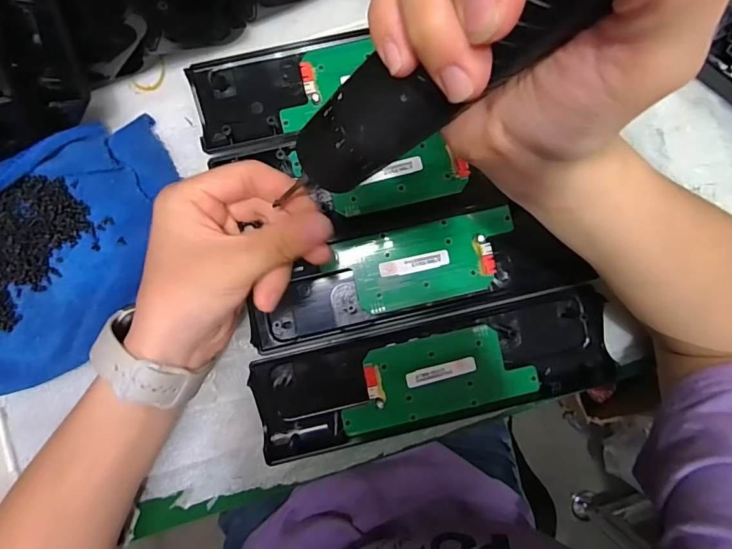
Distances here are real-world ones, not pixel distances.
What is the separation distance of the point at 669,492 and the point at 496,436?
282mm

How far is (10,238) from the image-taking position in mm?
301

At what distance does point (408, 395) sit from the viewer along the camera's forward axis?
30.4cm

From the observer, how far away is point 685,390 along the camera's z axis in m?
0.262

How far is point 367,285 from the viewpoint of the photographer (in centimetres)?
30.7

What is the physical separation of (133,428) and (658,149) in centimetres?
39.5

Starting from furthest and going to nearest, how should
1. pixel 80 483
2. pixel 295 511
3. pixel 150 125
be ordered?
1. pixel 295 511
2. pixel 150 125
3. pixel 80 483

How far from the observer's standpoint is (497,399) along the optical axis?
310 millimetres

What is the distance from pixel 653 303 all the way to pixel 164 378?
25.7 centimetres

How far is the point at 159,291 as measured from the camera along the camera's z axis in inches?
8.61

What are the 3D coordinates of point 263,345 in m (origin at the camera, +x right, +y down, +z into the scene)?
(-0.071, 0.049, 0.306)

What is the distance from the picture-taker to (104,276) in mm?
306

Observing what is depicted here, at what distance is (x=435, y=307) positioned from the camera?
31.4 cm

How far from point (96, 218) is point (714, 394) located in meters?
0.399

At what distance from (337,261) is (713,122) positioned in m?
0.298

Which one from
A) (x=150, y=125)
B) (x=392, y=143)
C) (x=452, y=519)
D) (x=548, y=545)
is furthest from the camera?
(x=452, y=519)

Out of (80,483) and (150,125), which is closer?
(80,483)

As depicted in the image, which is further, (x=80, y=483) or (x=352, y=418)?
(x=352, y=418)

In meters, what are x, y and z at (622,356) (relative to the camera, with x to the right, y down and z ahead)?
(0.188, 0.060, 0.324)

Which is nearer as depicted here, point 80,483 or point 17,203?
point 80,483

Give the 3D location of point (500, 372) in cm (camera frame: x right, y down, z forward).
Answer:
(9.3, 6.8, 30.7)

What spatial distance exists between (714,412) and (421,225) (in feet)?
0.650

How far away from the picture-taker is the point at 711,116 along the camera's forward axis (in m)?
0.330
